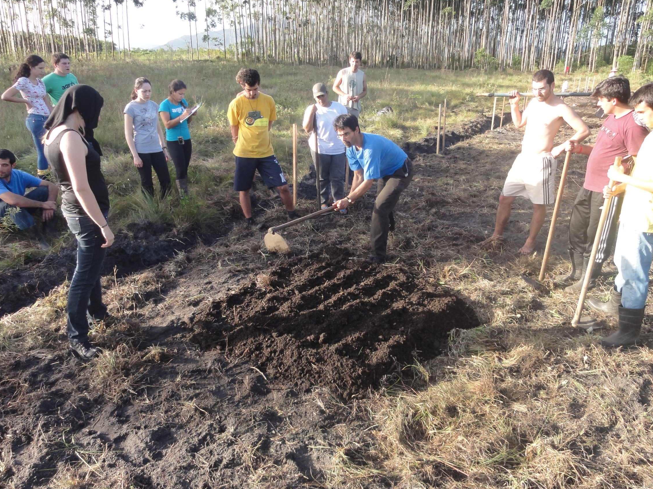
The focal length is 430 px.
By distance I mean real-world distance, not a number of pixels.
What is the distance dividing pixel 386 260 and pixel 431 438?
2.16 meters

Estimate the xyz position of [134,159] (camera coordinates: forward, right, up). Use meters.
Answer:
(4.85, -2.18, 0.97)

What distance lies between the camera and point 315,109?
202 inches

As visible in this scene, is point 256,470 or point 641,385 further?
point 641,385

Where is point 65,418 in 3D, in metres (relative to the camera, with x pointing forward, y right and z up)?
(2.56, -1.55, -1.03)

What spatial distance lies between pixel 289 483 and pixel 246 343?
116 cm

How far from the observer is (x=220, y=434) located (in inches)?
95.8

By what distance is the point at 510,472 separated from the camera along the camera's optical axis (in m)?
2.17

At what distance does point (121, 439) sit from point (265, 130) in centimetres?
334

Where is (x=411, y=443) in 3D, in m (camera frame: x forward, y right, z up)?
(2.38, 0.47, -1.11)

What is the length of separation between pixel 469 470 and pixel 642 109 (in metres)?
2.36

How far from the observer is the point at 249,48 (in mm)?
25984

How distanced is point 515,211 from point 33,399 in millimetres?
5531

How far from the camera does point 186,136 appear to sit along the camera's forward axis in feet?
17.4

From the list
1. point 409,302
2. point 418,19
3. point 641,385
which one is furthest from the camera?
point 418,19

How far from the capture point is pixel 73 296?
9.64ft

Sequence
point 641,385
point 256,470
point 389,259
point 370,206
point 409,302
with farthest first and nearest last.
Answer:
point 370,206
point 389,259
point 409,302
point 641,385
point 256,470

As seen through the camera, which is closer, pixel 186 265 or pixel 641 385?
pixel 641 385

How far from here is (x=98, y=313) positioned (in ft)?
11.1

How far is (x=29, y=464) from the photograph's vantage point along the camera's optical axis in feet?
7.48

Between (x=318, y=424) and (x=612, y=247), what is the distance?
3.14 metres

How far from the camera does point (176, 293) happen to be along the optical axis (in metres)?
4.00

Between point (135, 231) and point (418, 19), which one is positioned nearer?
point (135, 231)
